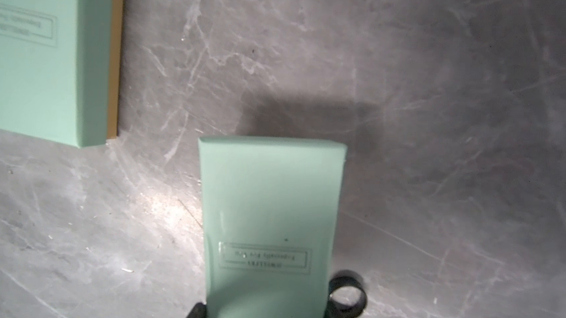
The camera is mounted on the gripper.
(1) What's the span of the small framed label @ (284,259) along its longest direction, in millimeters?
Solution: 33 mm
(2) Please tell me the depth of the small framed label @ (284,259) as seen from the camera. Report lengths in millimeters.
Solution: 81 mm
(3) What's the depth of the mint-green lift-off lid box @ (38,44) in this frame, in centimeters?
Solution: 8.4 cm
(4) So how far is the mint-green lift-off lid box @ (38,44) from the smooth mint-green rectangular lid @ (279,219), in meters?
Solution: 0.109 m
